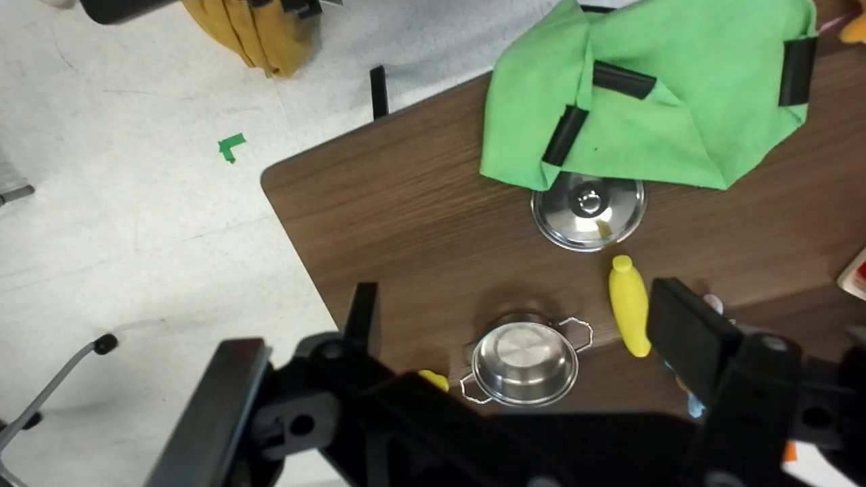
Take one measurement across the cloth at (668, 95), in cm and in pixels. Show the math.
Actual span ≈ 23.8 cm
Opposite edges: (486, 95), (809, 95)
Span in pixels = 809 - 486 = 323 px
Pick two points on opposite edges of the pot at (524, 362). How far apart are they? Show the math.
Actual span ≈ 10.4 cm
Opposite edges: (471, 355), (578, 363)
Span in pixels = √((578 - 471)² + (363 - 355)²) = 107 px
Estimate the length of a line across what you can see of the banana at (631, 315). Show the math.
Actual span ≈ 9.9 cm
Opposite edges: (619, 255), (641, 357)
Span in pixels = √((641 - 619)² + (357 - 255)²) = 104 px
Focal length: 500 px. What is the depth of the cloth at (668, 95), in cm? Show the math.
Depth = focal length · actual span / span in pixels = 500 · 23.8 / 323 = 36.8 cm
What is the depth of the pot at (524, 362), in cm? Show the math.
Depth = focal length · actual span / span in pixels = 500 · 10.4 / 107 = 48.6 cm
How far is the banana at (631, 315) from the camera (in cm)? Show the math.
Depth = focal length · actual span / span in pixels = 500 · 9.9 / 104 = 47.6 cm
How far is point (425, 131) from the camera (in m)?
0.436
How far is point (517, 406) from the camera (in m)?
0.516
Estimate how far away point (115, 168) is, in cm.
132.5
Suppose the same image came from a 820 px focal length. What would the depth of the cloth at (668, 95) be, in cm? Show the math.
Depth = focal length · actual span / span in pixels = 820 · 23.8 / 323 = 60.4 cm
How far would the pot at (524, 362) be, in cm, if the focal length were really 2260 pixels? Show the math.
Depth = focal length · actual span / span in pixels = 2260 · 10.4 / 107 = 219.7 cm
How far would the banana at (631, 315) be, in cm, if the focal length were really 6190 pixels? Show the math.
Depth = focal length · actual span / span in pixels = 6190 · 9.9 / 104 = 589.2 cm
